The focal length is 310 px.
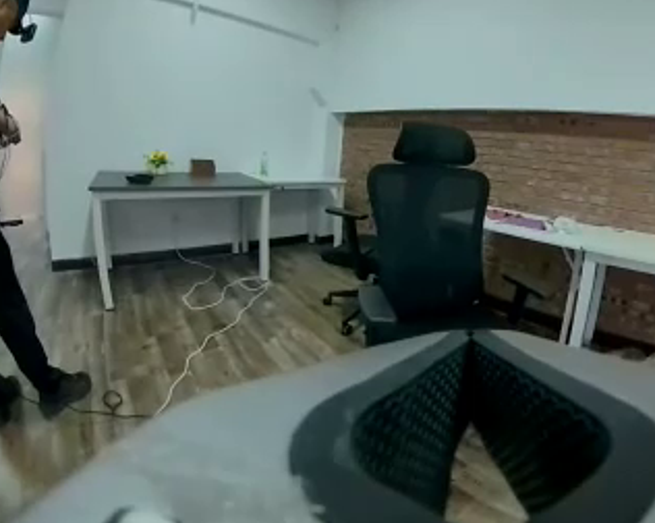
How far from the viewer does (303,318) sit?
7.002 ft

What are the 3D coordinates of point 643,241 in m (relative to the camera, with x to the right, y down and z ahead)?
(1.435, 0.003, 0.981)

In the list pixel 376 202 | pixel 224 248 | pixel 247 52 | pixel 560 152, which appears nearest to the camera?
pixel 376 202

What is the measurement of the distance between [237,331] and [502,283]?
5.607 ft

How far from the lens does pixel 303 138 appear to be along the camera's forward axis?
10.314 ft

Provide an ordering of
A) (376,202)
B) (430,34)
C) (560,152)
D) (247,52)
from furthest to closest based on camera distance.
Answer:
(247,52) → (430,34) → (560,152) → (376,202)

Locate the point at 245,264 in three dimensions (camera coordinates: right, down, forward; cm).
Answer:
(-71.2, 3.7, 296.0)

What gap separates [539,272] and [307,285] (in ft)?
5.62

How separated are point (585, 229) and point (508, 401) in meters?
1.70

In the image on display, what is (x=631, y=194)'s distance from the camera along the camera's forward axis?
1.12 metres

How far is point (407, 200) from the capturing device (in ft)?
3.73

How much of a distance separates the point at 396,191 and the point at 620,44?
1.47 m

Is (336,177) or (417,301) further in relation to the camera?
(336,177)

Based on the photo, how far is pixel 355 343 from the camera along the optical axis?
1.87 meters

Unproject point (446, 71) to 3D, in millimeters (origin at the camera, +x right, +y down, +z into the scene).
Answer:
(766, -1343, 1844)

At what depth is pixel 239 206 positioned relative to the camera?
10.178 ft

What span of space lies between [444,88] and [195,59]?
6.888 feet

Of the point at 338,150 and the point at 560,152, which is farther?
the point at 338,150

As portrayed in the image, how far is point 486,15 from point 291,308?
7.872 ft

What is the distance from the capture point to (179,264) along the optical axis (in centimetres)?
285.1

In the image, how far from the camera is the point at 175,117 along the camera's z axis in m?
2.54

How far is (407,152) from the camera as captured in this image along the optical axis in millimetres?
1106

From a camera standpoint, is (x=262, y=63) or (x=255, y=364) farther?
(x=262, y=63)
